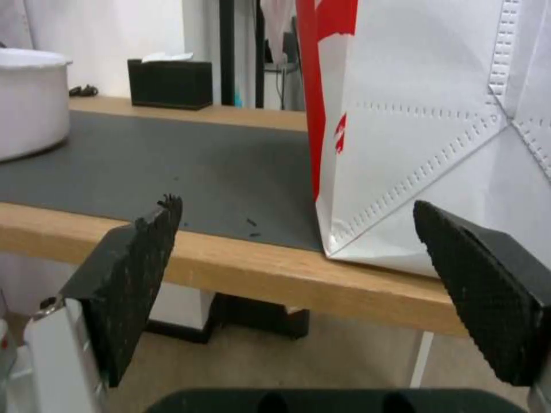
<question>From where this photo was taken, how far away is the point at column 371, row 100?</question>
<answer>Approximately 215 mm.</answer>
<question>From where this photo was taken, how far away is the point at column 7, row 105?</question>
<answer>Approximately 385 mm.</answer>
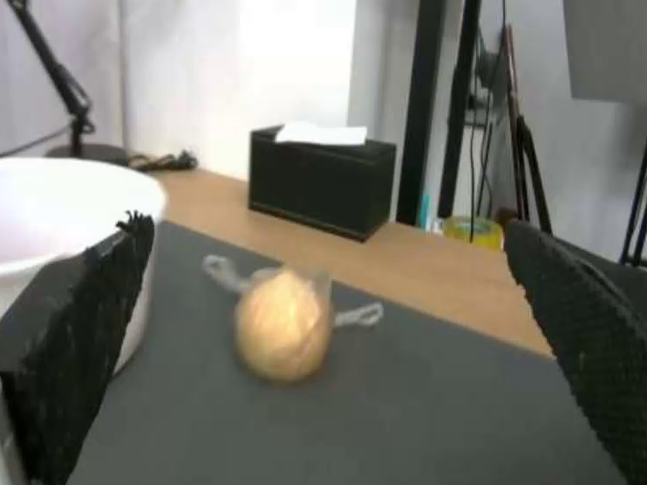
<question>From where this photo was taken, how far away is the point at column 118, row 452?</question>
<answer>Approximately 276 mm.</answer>
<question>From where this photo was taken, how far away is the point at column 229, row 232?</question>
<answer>Approximately 601 mm.</answer>
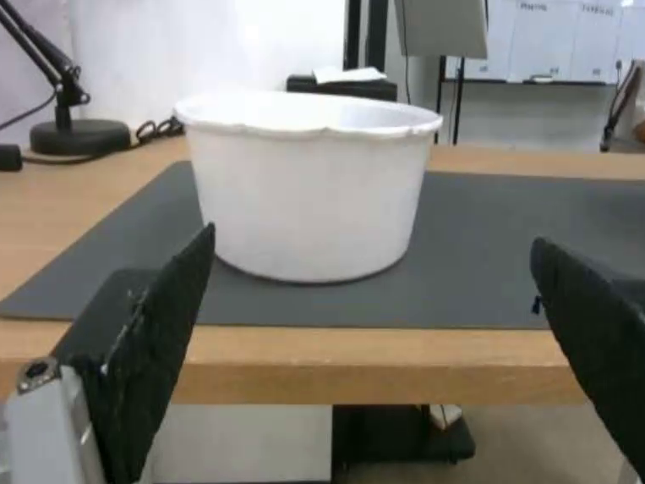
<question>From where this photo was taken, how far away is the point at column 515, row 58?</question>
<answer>Approximately 2746 mm.</answer>
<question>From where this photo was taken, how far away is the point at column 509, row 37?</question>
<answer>Approximately 2723 mm.</answer>
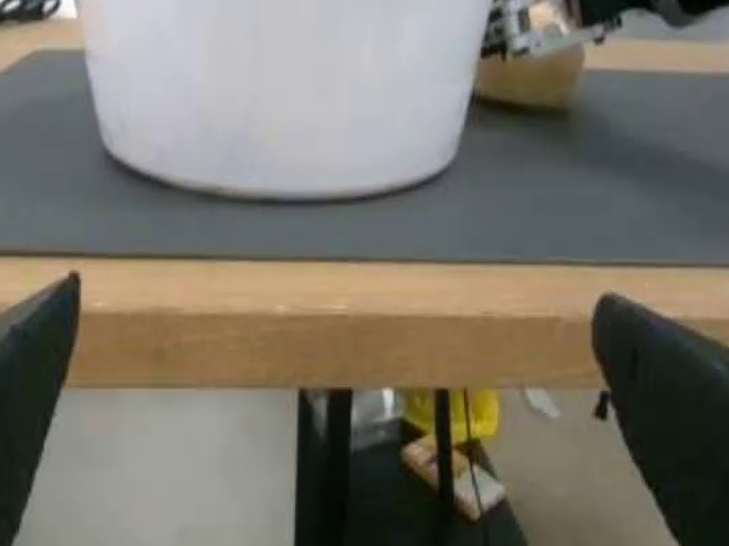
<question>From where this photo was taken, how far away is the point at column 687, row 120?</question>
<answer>Approximately 522 mm.</answer>
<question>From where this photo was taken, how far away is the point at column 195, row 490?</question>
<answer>Approximately 1033 mm.</answer>
